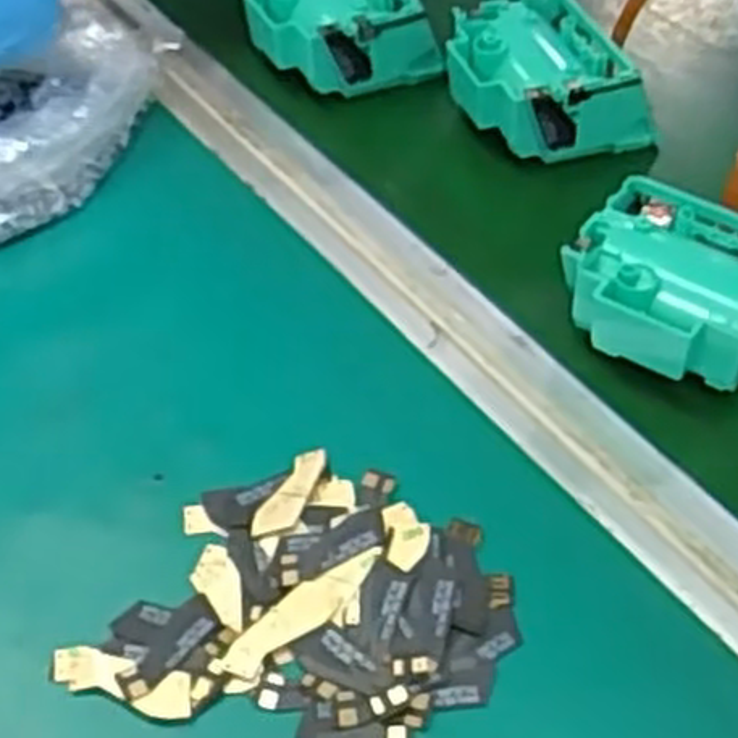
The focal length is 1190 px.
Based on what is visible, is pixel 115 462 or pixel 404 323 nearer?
pixel 115 462

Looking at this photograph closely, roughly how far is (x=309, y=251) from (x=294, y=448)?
0.10 meters

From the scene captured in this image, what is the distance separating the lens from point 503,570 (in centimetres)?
35.5

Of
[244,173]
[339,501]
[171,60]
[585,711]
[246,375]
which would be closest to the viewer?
[585,711]

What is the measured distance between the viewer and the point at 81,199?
0.49 meters

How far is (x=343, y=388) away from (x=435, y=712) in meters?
0.13

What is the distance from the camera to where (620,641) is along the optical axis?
1.112ft

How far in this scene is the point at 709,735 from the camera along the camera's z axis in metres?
0.32

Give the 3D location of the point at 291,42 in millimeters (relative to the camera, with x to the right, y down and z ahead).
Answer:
(-34, -142, 521)

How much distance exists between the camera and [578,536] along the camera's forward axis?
1.196 feet

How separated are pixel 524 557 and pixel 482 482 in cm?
3.2

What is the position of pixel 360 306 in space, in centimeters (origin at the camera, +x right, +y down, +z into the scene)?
(-0.3, -2.3, 44.3)

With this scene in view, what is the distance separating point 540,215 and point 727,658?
0.22 meters

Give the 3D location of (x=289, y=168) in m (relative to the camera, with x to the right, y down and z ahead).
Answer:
(-0.033, -0.084, 0.502)

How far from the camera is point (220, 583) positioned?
1.160ft

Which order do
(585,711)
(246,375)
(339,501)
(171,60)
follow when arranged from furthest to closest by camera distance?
1. (171,60)
2. (246,375)
3. (339,501)
4. (585,711)

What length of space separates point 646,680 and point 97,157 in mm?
303

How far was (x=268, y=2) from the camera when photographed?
1.754ft

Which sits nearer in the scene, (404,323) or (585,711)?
(585,711)

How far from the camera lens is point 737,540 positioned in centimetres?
36.1

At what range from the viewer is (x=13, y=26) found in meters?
0.47

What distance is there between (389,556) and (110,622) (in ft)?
0.27

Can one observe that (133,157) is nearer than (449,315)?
No
